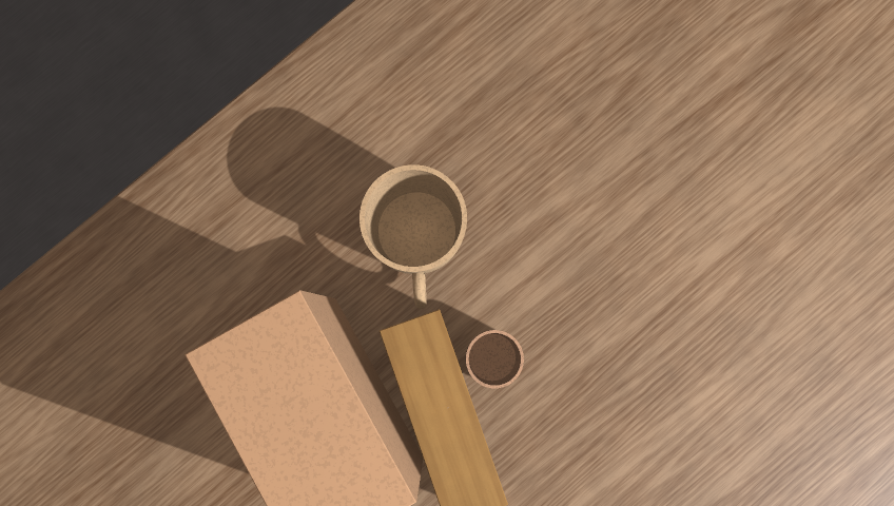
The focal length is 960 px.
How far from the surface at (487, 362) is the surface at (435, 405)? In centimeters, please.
13.1 cm
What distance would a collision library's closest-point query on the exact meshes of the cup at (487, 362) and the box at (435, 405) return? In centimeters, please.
0.6 cm
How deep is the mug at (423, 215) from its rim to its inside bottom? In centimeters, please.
10.6 cm
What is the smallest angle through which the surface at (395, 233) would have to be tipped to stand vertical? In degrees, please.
90°
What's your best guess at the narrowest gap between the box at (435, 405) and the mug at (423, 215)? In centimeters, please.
0.6 cm
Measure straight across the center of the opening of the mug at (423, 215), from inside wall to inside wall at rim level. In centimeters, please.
8.1 cm
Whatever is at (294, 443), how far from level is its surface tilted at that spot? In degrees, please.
0°
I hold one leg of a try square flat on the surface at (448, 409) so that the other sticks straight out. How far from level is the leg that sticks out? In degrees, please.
90°
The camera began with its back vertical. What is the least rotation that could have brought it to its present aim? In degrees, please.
86°
